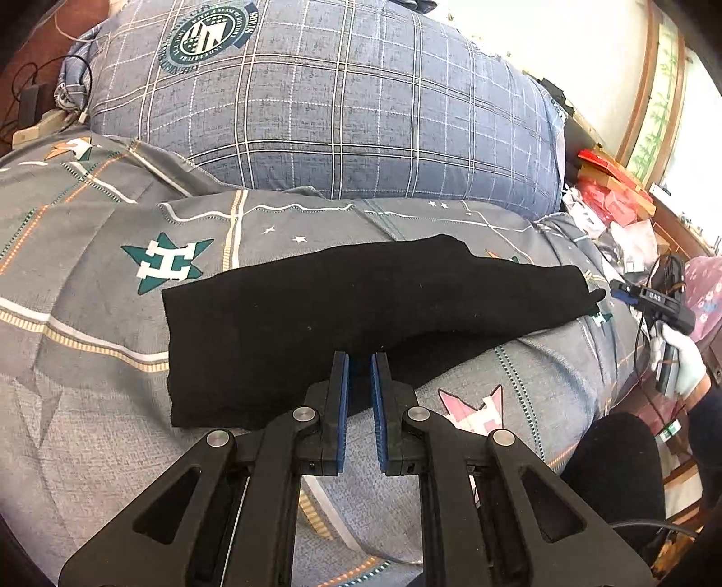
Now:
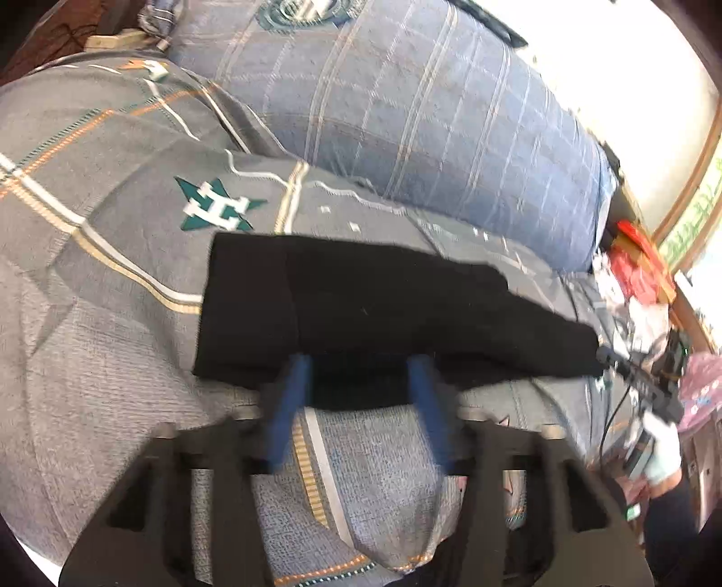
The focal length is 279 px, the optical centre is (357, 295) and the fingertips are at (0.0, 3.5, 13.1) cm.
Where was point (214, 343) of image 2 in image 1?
[180, 395]
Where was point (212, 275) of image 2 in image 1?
[166, 332]
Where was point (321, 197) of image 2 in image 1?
[265, 219]
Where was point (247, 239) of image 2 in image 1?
[191, 287]
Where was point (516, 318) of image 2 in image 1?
[481, 285]
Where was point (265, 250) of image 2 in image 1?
[208, 292]
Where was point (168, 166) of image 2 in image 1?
[112, 238]
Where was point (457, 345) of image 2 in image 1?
[418, 332]
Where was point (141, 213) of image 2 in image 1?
[99, 291]
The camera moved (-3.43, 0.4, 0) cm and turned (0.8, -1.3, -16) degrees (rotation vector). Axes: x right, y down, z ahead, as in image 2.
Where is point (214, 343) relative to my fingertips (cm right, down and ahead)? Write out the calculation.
In image 1: (180, 395)
Lens distortion: too large to triangulate
Depth ~ 13.6 cm
Right of the camera ~ -7.8 cm
Down from the camera ~ 2.6 cm
Offset = (right, down, depth) - fingertips = (-7.8, 2.6, 13.6) - (0.0, 3.5, 13.1) = (-7.8, -0.9, 0.5) cm
Between the fingers? no
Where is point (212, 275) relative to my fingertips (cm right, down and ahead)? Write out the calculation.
In image 1: (166, 332)
Lens distortion: too large to triangulate
Depth ~ 16.1 cm
Right of the camera ~ -9.3 cm
Down from the camera ~ -1.3 cm
Offset = (right, down, depth) - fingertips = (-9.3, -1.3, 16.1) - (0.0, 3.5, 13.1) = (-9.3, -4.8, 3.0) cm
Between the fingers? no
